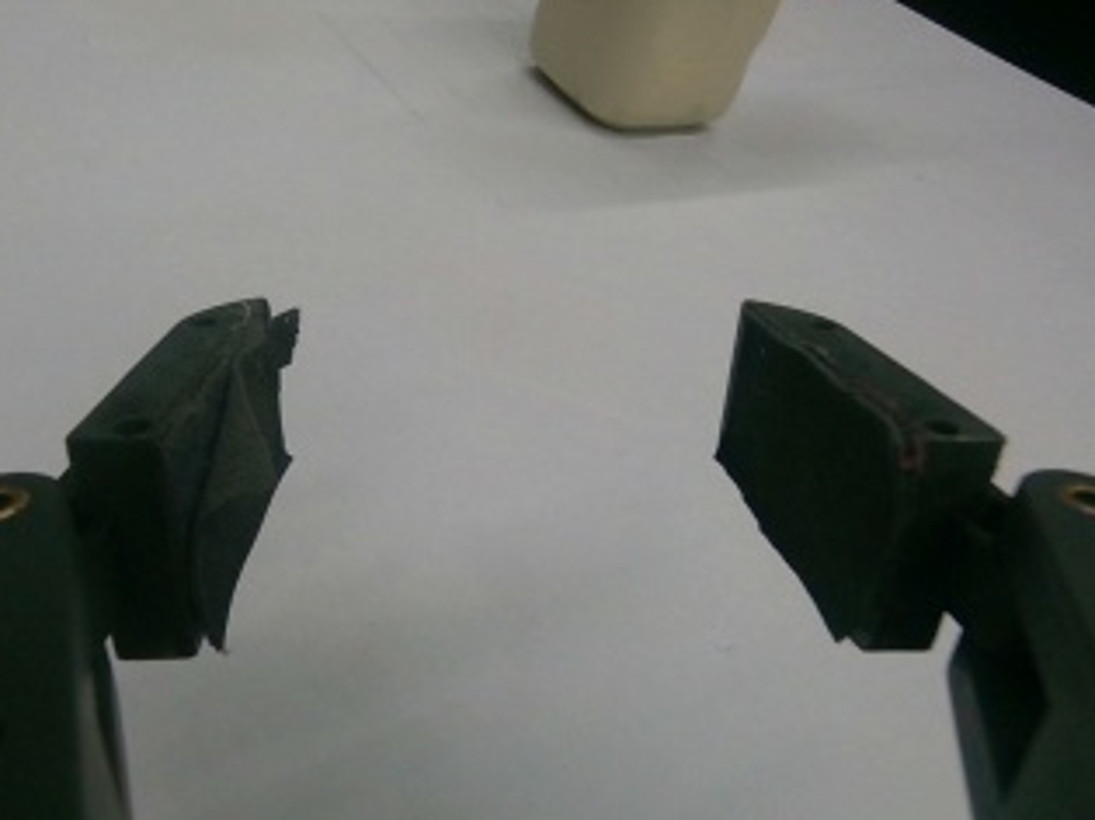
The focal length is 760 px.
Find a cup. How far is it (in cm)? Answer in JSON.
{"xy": [651, 50], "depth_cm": 30.2}
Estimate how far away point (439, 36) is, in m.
0.370
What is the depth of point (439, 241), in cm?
24.5
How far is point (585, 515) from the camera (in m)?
0.178
